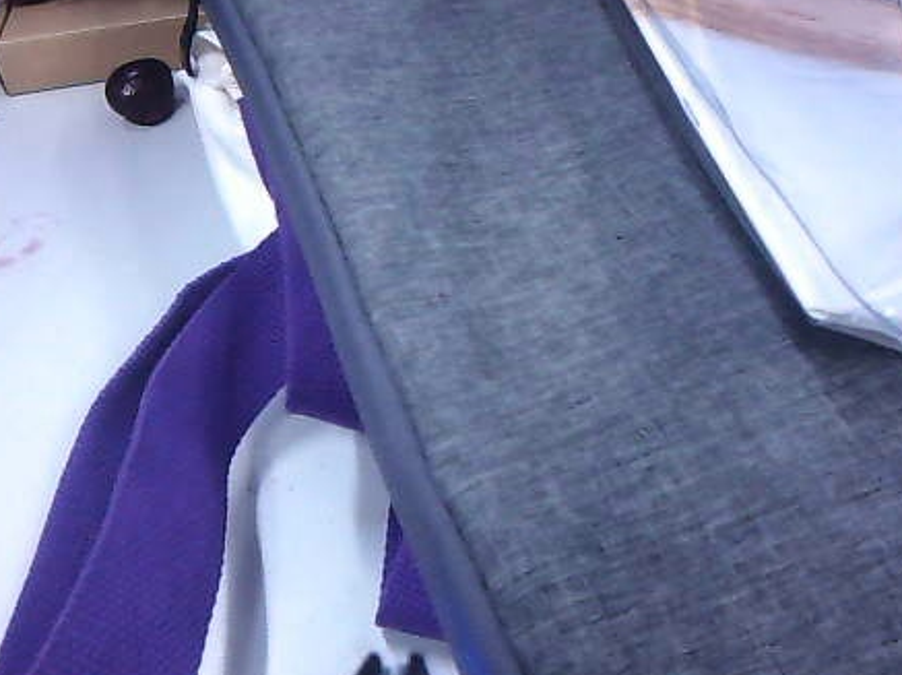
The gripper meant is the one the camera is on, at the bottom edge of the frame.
The grey fabric case at (746, 558) appears at a camera distance of 145 mm.
